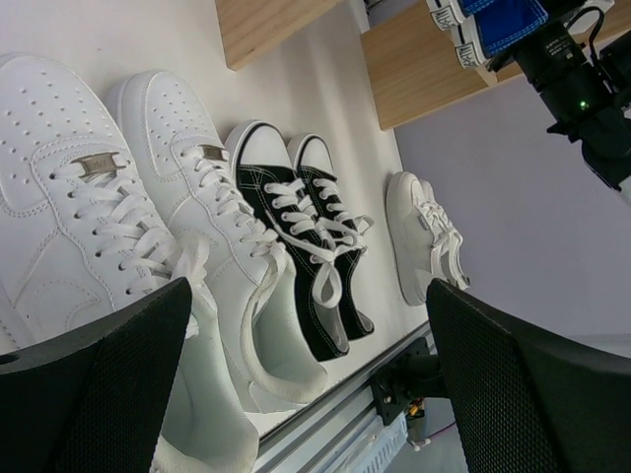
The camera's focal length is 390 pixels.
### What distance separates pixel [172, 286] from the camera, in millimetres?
132 millimetres

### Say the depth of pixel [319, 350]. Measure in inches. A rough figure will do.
14 inches

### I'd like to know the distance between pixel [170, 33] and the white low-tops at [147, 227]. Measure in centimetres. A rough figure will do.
25 centimetres

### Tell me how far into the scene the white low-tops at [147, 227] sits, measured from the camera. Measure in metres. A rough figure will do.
0.22 metres

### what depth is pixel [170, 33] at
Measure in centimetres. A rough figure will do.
37 centimetres

